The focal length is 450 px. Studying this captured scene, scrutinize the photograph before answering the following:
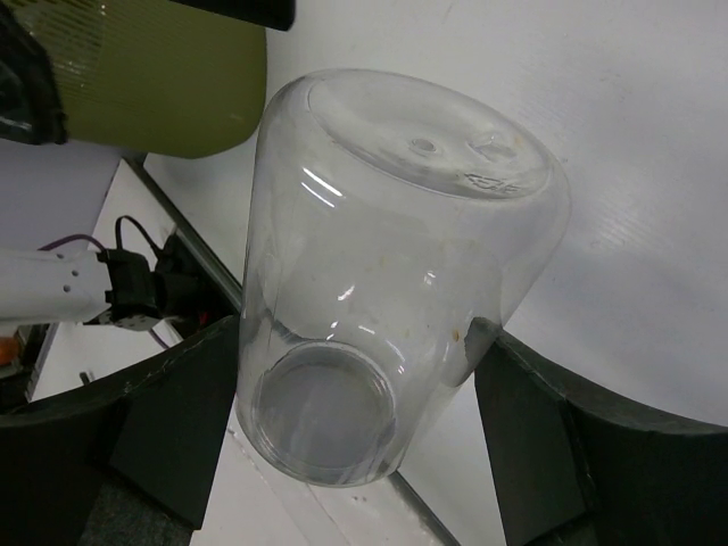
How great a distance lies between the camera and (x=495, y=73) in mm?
387

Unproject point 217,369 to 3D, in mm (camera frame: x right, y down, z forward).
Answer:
(-43, 28, 124)

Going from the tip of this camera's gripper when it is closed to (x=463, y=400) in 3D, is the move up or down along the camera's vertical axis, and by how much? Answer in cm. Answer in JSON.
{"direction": "down", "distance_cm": 9.9}

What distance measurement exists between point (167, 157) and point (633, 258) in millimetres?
627

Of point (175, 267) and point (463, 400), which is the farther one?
point (175, 267)

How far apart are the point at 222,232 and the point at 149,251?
0.159 meters

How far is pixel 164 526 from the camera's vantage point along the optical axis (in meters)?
0.095

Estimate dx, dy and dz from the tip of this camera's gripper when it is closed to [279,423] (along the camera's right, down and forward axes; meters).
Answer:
(-0.023, 0.029, -0.011)

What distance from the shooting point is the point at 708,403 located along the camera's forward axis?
0.301 meters

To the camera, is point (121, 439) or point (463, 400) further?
point (463, 400)

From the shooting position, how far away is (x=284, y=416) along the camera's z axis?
0.454 ft

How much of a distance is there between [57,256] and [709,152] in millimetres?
555

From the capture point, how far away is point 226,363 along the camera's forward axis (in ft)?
0.431

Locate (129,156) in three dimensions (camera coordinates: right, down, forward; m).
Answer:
(-0.397, -0.184, 0.717)

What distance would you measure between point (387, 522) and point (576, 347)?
0.255 metres

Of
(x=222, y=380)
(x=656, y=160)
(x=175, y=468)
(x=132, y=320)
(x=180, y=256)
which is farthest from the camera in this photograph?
(x=180, y=256)

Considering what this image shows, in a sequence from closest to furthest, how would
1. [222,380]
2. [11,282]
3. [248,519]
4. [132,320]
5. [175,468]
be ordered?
[175,468]
[222,380]
[11,282]
[132,320]
[248,519]

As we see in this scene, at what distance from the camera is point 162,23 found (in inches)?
16.61

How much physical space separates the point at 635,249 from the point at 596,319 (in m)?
0.059

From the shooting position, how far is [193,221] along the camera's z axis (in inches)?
24.74

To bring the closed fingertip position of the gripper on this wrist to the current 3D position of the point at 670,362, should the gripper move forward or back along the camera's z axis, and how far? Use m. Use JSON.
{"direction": "forward", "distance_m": 0.164}

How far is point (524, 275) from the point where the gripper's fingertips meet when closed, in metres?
0.252

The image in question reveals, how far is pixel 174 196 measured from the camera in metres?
0.657

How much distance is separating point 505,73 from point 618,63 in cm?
8.7

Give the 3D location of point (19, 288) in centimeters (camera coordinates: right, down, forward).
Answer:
(-31.3, 1.7, 39.0)

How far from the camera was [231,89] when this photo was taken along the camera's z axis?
0.501 m

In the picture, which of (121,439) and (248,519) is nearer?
(121,439)
